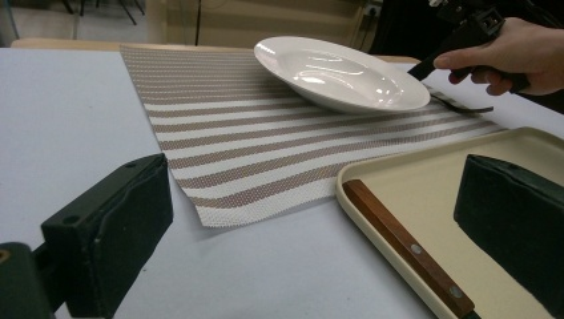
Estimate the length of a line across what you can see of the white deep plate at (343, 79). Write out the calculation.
Real size: about 19.4 cm
Edges: (254, 52), (426, 104)
Size in pixels = sqrt((426 - 254)^2 + (104 - 52)^2) = 180 px
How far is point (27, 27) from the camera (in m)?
2.103
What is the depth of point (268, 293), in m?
0.140
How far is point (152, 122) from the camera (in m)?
0.228
